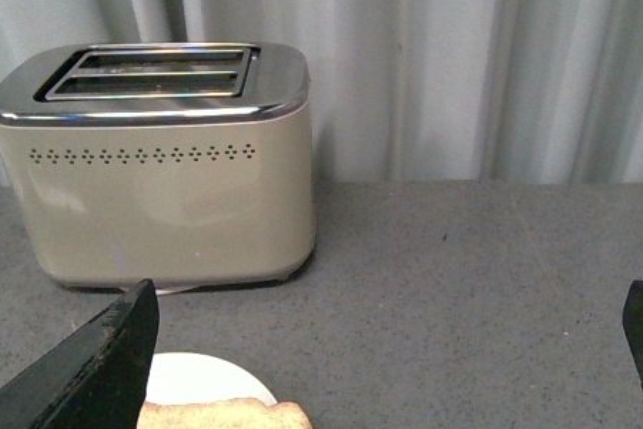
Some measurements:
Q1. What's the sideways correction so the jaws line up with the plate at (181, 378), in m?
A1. Left by 0.121 m.

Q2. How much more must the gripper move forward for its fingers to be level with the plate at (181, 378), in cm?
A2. 20.8 cm.

